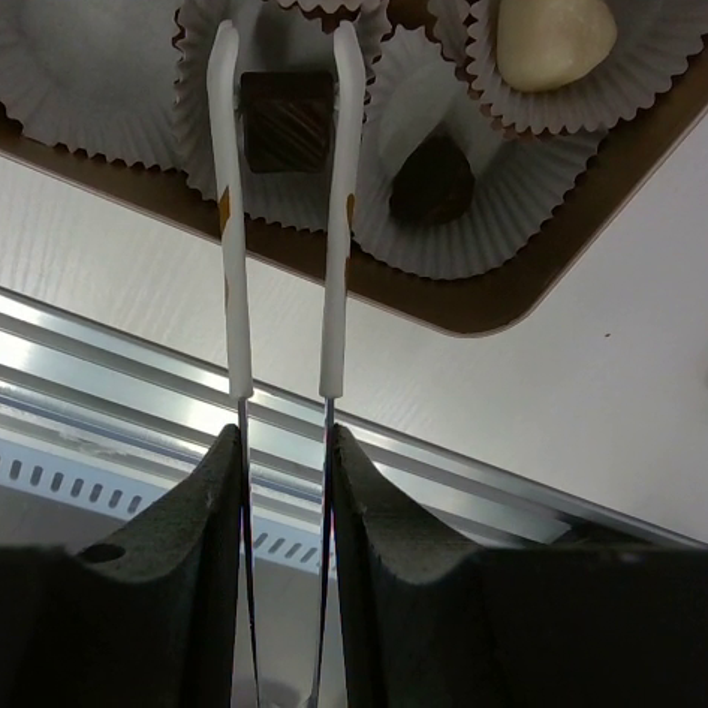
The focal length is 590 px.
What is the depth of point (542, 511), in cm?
33.3
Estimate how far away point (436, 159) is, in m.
0.185
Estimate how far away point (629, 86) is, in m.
0.158
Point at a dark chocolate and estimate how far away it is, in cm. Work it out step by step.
Pixel: (286, 105)
Opposite edges: (286, 72), (286, 171)
Size in the image = 171 - 72 = 99 px
Actual size ~ 2.6 cm
Depth = focal length * actual size / size in the image = 590 * 2.6 / 99 = 15.5 cm
